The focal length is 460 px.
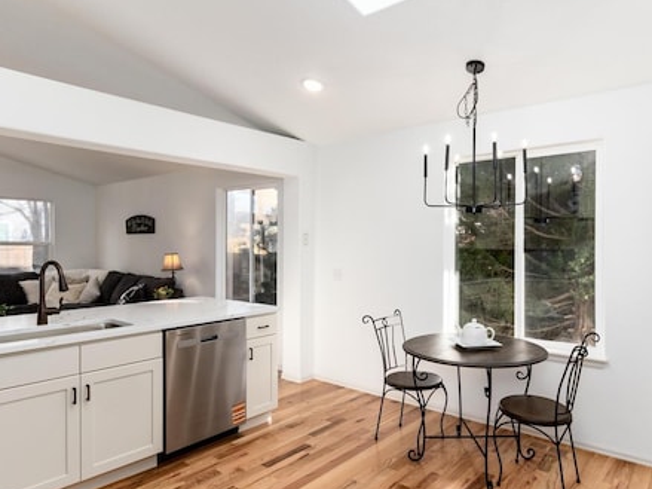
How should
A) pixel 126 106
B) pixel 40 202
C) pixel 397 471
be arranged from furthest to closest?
1. pixel 40 202
2. pixel 126 106
3. pixel 397 471

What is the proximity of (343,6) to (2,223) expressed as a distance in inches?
269

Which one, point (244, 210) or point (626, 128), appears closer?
point (626, 128)

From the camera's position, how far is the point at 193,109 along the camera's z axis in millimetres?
4327

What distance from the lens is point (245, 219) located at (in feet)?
18.7

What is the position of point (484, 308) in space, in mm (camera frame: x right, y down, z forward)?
(1295, 520, 3636)

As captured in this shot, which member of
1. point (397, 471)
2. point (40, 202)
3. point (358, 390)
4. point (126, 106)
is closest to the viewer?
point (397, 471)

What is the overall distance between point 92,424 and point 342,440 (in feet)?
5.25

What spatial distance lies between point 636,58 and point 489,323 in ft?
6.77

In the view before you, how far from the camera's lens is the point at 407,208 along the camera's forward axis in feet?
13.1

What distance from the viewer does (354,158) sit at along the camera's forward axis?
443 centimetres

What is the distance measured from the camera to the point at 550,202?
3.26m

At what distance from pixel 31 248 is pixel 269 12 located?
21.3 ft

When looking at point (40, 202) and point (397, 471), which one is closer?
point (397, 471)

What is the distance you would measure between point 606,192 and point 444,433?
2.07 metres

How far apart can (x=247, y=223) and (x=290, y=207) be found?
3.75 feet

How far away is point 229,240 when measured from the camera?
5.91m

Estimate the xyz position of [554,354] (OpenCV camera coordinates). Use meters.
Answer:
(1.63, 0.78, 3.15)

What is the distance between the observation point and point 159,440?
9.50 ft

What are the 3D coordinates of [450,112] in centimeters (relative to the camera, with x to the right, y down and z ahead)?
(100, -105, 362)

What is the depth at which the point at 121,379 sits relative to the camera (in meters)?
2.73

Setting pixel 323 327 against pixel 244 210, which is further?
pixel 244 210

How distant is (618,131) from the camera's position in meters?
2.89
